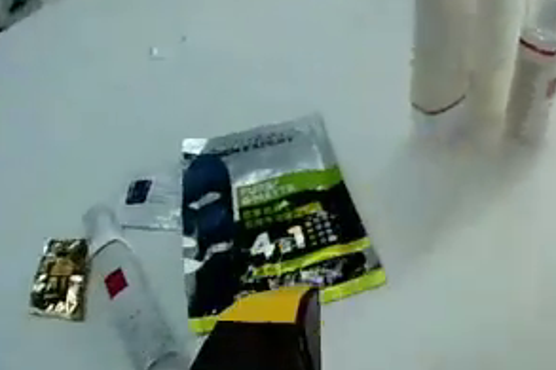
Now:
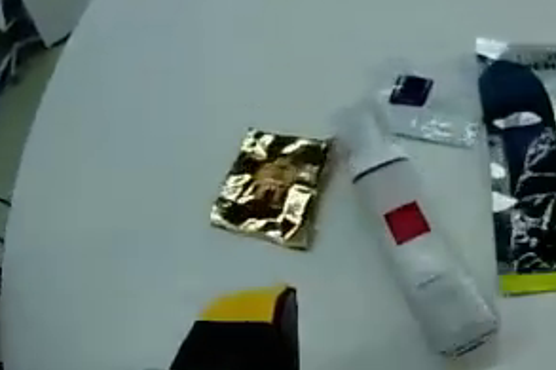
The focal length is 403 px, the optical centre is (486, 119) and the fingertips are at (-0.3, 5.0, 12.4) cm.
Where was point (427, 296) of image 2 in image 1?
[126, 333]
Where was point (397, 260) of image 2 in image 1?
[113, 312]
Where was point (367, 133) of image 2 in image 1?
[102, 228]
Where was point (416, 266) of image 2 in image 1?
[120, 313]
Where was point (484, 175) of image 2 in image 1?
[181, 247]
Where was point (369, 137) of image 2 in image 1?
[103, 231]
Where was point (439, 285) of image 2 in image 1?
[131, 323]
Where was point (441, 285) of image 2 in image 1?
[132, 323]
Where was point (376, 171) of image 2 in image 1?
[99, 252]
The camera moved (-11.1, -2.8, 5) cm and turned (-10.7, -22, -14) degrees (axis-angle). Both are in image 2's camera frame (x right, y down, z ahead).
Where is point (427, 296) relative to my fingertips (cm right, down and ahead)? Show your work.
In image 1: (126, 333)
Lens distortion: too large to triangulate
Depth by eye ~ 13.6 cm
Right of the camera ~ -2.1 cm
Down from the camera ~ 6.5 cm
Offset = (right, down, depth) - fingertips = (-2.1, 6.5, 13.6) - (-0.3, 5.0, 12.4) = (-1.8, 1.5, 1.2) cm
Between the fingers? maybe
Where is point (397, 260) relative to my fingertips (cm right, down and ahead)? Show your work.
In image 1: (113, 312)
Lens distortion: too large to triangulate
Depth by eye ~ 14.4 cm
Right of the camera ~ -3.4 cm
Down from the camera ~ 5.4 cm
Offset = (right, down, depth) - fingertips = (-3.4, 5.4, 14.4) - (-0.3, 5.0, 12.4) = (-3.1, 0.4, 2.0) cm
Between the fingers? no
